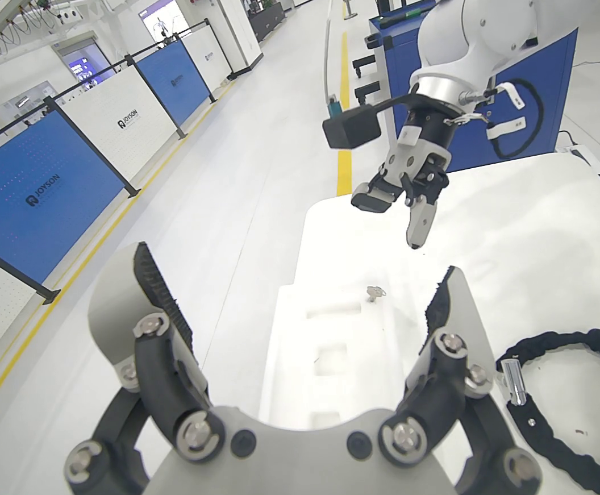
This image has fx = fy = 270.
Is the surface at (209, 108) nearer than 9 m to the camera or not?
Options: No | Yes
Yes

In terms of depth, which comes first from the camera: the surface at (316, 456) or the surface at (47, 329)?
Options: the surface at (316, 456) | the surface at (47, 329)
the surface at (316, 456)

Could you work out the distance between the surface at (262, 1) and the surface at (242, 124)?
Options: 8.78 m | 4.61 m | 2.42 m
4.61 m

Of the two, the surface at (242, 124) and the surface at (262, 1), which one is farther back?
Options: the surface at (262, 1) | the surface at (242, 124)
the surface at (262, 1)

